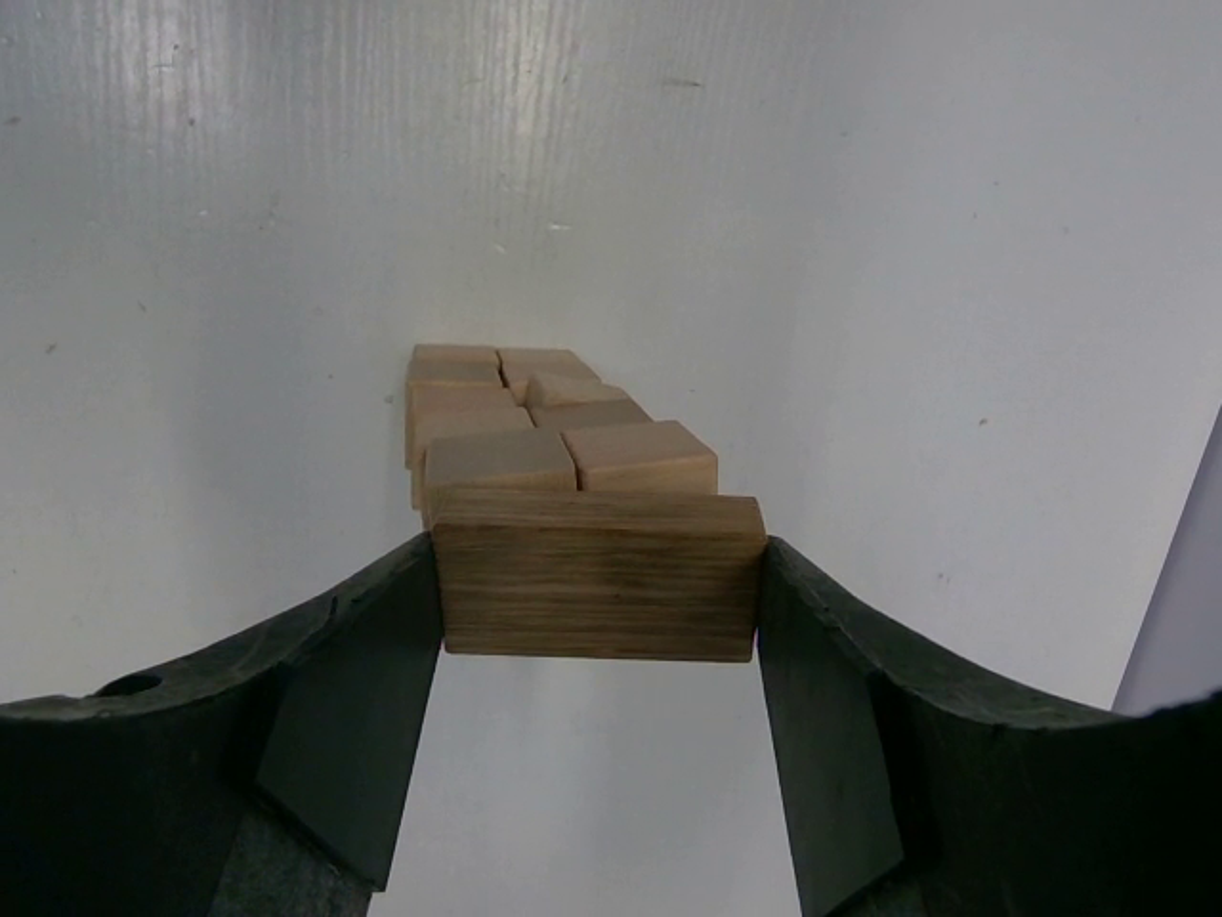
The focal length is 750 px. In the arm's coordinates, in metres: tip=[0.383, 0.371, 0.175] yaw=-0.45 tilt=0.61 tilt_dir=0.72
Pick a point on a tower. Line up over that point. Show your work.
Tower: pixel (545, 430)
Spot straight below the gripper: (600, 547)
Offset right in the image ~ -0.004 m
Offset up in the image ~ 0.013 m
Image right, in the arm's axes = (cos(yaw), sin(yaw)) = (cos(-0.45), sin(-0.45)) = (0.900, -0.435)
Image up, in the arm's axes = (-sin(yaw), cos(yaw)) = (0.435, 0.900)
Move = offset right * image right + offset up * image up = -0.004 * (0.900, -0.435) + 0.013 * (0.435, 0.900) = (0.002, 0.013) m
Goal = tip + move = (0.383, 0.371) + (0.002, 0.013) = (0.385, 0.384) m
Distance to move = sqrt(0.002**2 + 0.013**2) = 0.013 m
Already lined up (within 0.02 m)? 0.013 < 0.02, so yes
